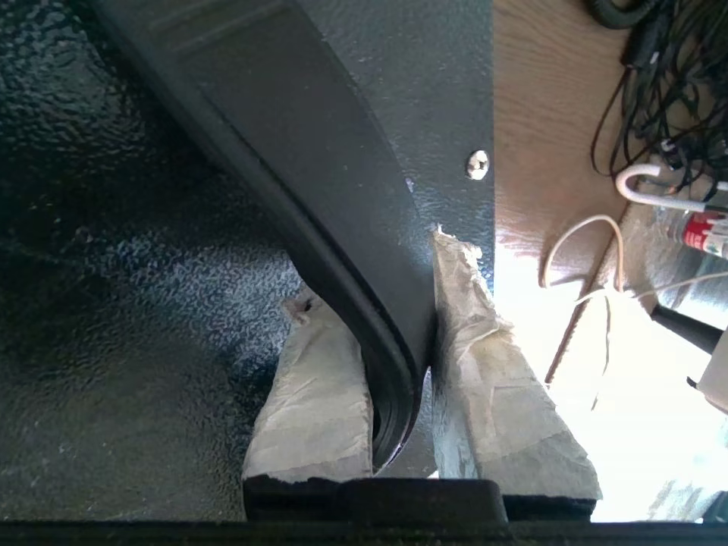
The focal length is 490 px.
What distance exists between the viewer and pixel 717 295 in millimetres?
1076

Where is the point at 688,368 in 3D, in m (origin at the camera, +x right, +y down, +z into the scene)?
(0.793, 0.232, 1.208)

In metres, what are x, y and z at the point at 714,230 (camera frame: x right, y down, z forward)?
(0.487, -0.059, 0.688)

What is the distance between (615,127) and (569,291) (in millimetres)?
253

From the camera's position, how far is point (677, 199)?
2.336 feet

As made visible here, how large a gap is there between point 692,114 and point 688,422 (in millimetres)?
1051

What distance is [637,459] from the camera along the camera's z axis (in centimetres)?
133.0

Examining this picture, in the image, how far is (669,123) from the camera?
0.74 m

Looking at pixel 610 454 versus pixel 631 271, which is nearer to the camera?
pixel 631 271

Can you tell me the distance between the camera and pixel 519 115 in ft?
1.91

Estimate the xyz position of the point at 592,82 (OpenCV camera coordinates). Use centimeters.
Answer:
(29.3, -24.5, 63.4)

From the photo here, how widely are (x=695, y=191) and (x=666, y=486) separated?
124.8cm

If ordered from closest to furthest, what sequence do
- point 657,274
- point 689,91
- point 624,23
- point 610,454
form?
1. point 624,23
2. point 689,91
3. point 657,274
4. point 610,454

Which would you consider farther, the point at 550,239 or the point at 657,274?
the point at 657,274

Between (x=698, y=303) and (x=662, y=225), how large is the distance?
0.37 meters

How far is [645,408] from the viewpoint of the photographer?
46.36 inches

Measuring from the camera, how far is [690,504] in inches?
76.73

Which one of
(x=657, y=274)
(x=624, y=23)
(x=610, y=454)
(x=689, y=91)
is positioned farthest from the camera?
(x=610, y=454)

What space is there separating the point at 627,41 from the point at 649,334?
617 mm

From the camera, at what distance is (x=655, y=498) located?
1620mm

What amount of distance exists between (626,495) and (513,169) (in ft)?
4.13

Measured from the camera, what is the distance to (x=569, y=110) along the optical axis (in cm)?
63.2

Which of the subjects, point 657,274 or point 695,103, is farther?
point 657,274
